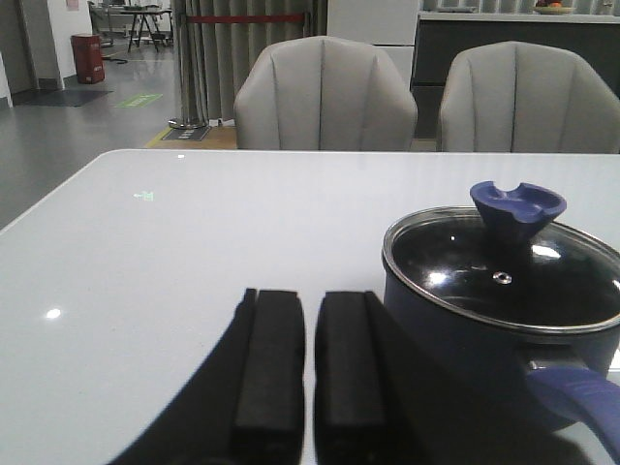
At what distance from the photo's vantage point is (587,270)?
0.325 meters

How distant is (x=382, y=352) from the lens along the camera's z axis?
0.085m

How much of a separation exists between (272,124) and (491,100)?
1.949ft

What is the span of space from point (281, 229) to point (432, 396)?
0.516m

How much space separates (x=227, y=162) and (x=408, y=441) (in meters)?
0.774

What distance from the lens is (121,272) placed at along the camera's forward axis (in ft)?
1.589

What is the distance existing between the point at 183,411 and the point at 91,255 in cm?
49.4

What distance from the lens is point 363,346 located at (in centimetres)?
9.2

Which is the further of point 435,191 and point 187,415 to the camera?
point 435,191

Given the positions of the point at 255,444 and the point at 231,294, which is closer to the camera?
the point at 255,444

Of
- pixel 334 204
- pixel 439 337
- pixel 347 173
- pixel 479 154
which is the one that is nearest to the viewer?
pixel 439 337

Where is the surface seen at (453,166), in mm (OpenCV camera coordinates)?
(246, -77, 820)

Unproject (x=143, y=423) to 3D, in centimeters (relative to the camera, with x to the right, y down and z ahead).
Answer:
(-11.0, 14.0, 31.5)

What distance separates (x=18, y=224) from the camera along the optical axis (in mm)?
572

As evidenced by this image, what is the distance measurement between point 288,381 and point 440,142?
122.1 centimetres

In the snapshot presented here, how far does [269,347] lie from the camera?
0.291ft

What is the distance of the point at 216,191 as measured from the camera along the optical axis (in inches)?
27.21

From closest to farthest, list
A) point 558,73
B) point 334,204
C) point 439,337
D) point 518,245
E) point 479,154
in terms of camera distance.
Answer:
1. point 439,337
2. point 518,245
3. point 334,204
4. point 479,154
5. point 558,73

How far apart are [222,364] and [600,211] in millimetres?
710

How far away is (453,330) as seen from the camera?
0.285 meters

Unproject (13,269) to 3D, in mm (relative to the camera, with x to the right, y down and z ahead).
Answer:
(-300, 59, 482)

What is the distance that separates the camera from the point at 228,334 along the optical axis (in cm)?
9.1

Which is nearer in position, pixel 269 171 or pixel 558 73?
pixel 269 171
